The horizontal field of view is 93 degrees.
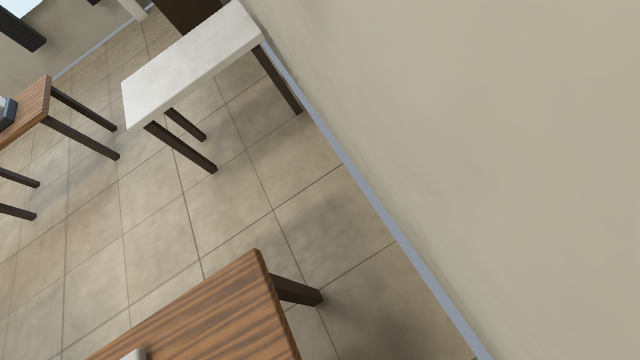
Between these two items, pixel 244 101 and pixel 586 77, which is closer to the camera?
pixel 586 77

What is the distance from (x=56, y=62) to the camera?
4231 millimetres

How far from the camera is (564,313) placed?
0.259 meters

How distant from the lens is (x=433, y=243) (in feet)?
2.464

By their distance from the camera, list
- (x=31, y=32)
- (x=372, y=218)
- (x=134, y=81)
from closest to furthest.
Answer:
(x=372, y=218), (x=134, y=81), (x=31, y=32)

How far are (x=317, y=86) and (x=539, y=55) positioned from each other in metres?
0.921

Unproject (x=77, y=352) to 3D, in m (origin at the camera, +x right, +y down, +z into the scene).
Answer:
(-1.647, 1.172, 2.061)

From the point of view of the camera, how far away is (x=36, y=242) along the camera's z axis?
2.773 meters

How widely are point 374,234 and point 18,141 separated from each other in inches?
185.83

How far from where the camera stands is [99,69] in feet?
12.763

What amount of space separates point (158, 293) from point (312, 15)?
215.9 centimetres

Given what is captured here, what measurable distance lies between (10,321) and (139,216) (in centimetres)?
134.8

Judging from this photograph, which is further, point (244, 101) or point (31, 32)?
point (31, 32)

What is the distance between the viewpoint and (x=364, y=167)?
4.179ft

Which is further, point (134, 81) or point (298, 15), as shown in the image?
point (134, 81)

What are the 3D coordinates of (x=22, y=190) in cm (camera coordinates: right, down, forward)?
(-320.9, 11.3, 327.3)

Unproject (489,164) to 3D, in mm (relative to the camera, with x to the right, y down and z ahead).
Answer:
(121, -11, 217)

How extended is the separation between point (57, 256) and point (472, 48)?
11.229 feet

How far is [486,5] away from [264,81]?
2626 mm

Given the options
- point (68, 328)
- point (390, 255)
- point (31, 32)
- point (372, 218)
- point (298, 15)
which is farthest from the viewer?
point (31, 32)

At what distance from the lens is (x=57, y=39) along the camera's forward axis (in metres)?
4.053

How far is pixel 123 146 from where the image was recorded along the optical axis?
115.48 inches

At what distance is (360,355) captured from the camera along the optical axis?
144.3cm
